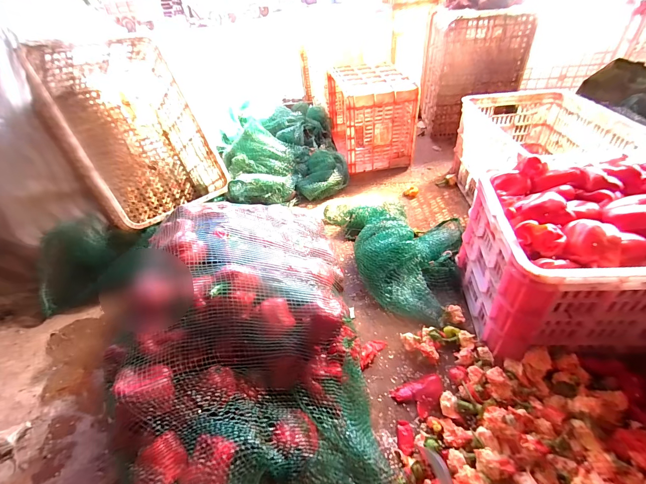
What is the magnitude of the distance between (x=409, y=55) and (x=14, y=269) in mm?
2281

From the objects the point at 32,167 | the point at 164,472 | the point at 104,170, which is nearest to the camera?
the point at 164,472

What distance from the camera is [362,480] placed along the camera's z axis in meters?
0.478

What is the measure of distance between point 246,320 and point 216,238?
0.198 meters

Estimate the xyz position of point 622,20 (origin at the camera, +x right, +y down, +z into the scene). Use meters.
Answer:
(1.222, -0.905, 1.217)

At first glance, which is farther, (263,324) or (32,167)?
(32,167)

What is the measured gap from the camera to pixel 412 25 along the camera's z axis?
1902 mm

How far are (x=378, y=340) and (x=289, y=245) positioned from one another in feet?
1.020

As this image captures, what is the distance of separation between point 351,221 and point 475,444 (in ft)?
2.227

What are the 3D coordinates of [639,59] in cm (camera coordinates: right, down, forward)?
(133.7, -77.3, 126.1)

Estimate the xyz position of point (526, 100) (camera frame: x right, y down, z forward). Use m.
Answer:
(0.787, -0.546, 1.154)

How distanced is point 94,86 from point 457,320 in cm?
146.9

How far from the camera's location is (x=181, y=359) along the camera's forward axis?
0.531 metres

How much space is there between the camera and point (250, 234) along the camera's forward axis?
68.3 centimetres

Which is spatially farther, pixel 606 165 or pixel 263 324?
pixel 606 165

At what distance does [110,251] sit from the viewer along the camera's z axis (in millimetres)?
903

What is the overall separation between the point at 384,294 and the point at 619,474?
1.574 feet

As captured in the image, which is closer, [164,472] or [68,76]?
[164,472]

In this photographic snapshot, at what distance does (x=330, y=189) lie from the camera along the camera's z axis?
1.195 metres

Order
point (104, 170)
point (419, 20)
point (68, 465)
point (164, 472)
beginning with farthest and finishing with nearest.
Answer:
1. point (419, 20)
2. point (104, 170)
3. point (68, 465)
4. point (164, 472)

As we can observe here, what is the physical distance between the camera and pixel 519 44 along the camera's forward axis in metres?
1.280

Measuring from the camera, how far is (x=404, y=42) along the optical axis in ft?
6.507

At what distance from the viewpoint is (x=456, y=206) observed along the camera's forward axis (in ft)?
3.612
